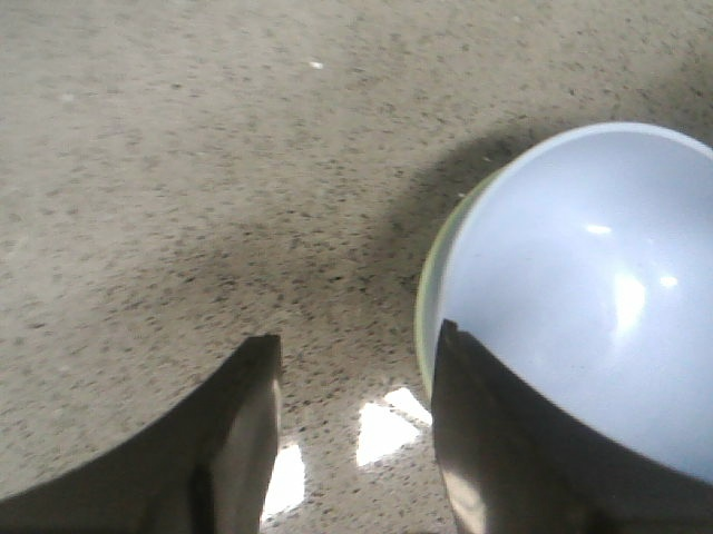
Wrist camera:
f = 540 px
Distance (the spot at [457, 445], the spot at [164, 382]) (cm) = 16.9
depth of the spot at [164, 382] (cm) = 23.5
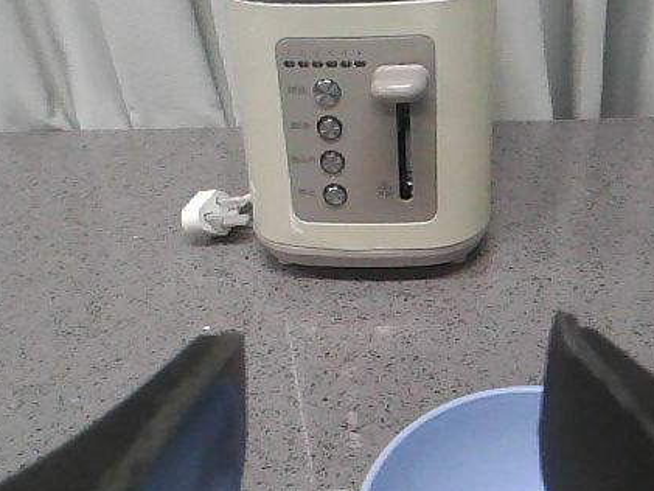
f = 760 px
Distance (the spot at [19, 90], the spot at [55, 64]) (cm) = 4.2
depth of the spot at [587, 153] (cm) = 59.7
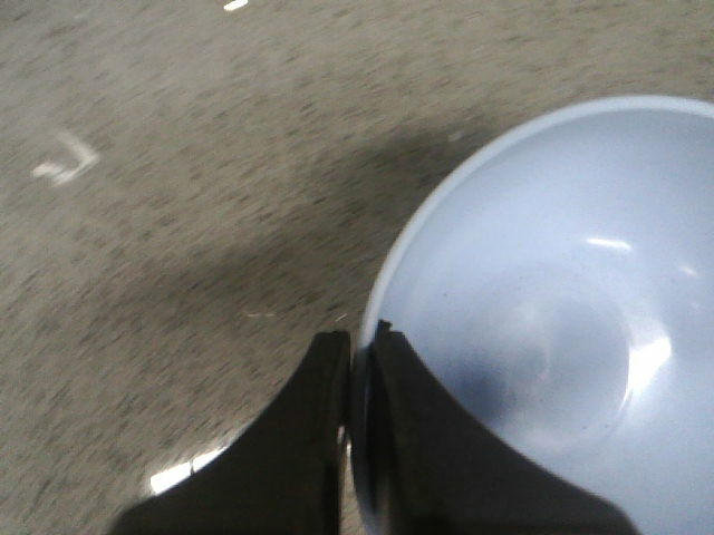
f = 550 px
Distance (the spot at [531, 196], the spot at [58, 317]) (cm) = 19.5
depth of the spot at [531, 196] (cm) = 14.6
